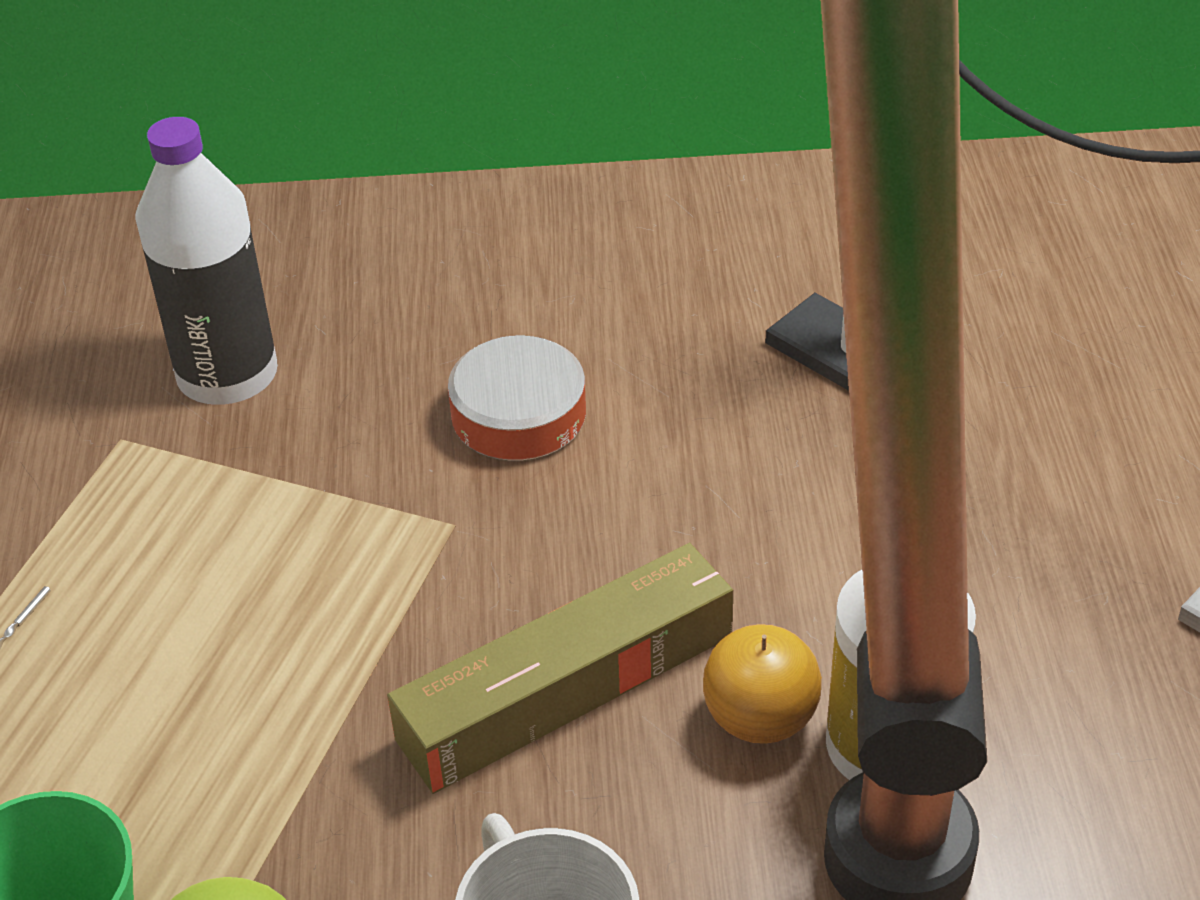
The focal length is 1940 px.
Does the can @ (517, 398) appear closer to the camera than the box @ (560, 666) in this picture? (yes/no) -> No
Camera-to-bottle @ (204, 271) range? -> Approx. 1.167 m
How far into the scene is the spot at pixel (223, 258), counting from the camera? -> Approx. 1.168 m
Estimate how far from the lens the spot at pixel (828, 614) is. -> Approx. 1.105 m
